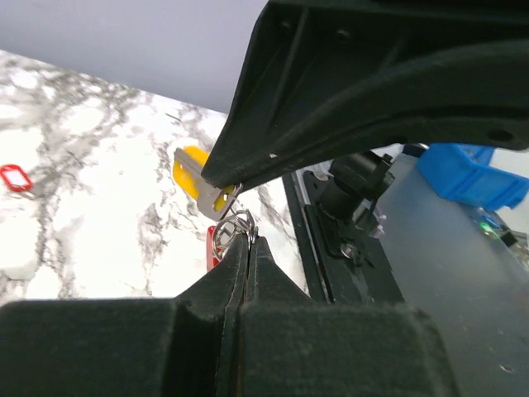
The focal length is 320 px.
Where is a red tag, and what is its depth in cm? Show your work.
Pixel: (15, 178)
Edges: (6, 184), (24, 172)
Apparent size = sqrt((24 - 6)^2 + (184 - 172)^2) = 22 px
True size: about 2.4 cm
Distance from the camera = focal length * true size / apparent size = 320 * 2.4 / 22 = 34.9 cm
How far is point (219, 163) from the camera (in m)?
0.141
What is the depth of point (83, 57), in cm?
60.3
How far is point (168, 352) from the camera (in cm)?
3.4
